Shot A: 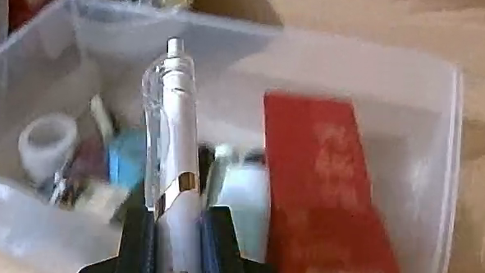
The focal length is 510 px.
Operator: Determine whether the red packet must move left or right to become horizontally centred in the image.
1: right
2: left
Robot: 2
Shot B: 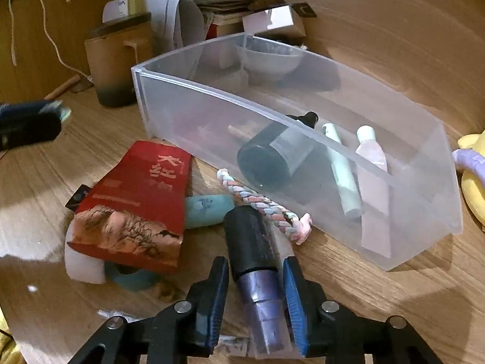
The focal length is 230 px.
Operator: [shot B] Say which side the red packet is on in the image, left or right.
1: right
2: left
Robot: 2
